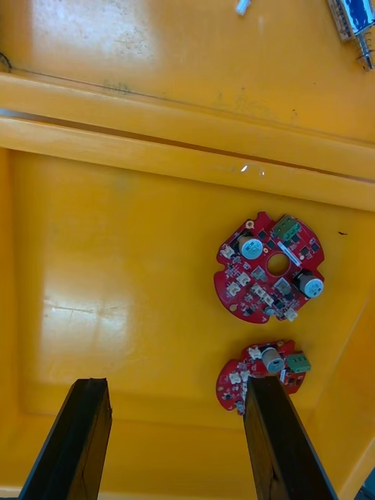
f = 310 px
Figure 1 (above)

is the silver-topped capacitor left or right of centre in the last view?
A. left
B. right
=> B
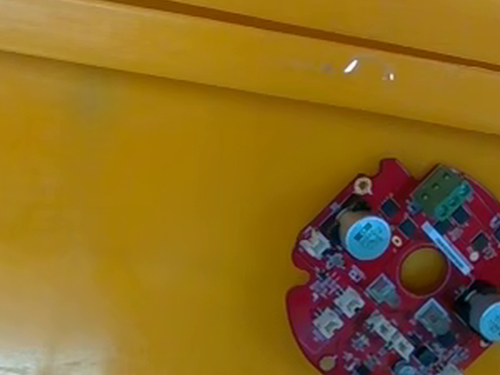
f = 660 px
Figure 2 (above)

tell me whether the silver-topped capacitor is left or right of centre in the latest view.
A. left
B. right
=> B
